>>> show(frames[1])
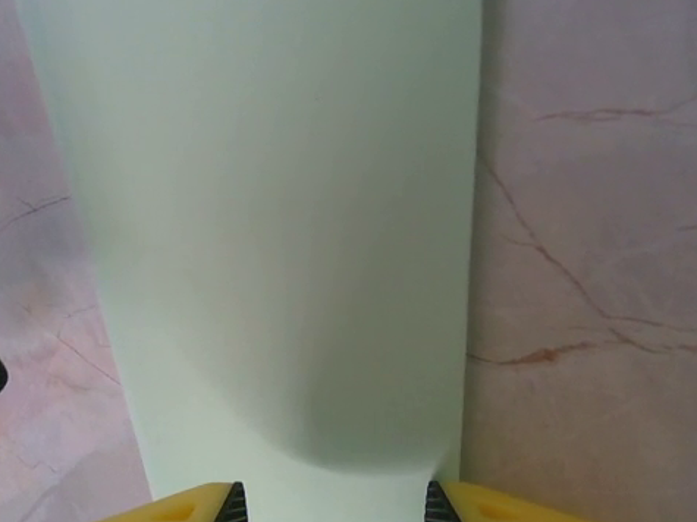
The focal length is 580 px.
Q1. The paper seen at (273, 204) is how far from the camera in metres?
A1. ~0.093 m

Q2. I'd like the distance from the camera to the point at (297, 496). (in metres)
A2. ~0.119 m

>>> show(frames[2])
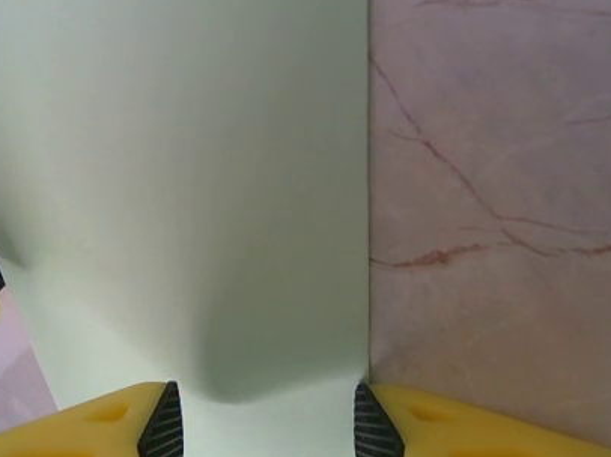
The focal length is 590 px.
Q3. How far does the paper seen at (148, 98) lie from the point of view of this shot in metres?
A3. ~0.084 m

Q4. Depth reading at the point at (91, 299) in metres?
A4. ~0.119 m

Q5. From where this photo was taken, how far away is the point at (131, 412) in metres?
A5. ~0.079 m

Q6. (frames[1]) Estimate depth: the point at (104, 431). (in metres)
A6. ~0.166 m

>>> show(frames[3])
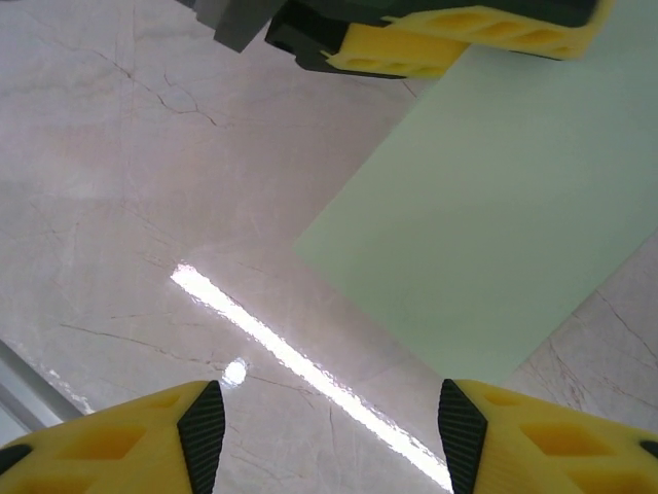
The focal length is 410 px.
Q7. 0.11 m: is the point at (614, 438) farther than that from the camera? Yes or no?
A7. No

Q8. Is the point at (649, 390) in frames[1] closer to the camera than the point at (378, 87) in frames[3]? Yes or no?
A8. Yes

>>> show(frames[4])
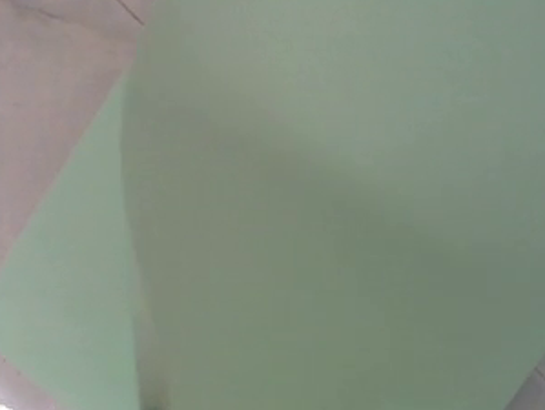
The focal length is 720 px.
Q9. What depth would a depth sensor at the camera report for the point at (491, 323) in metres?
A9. ~0.140 m

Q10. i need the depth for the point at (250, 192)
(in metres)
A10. ~0.145 m

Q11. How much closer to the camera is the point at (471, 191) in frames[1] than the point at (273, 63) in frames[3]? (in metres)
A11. 0.099 m

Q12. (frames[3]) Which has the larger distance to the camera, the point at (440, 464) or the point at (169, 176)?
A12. The point at (169, 176)

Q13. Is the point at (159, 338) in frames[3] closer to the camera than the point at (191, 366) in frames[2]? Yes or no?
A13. No

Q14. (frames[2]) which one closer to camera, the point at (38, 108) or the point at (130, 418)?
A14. The point at (130, 418)

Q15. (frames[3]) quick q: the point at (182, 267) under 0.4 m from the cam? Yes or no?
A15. Yes

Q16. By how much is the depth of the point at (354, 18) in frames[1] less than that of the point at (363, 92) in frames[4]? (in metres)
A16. 0.069 m

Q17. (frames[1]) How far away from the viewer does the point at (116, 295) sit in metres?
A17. ~0.133 m

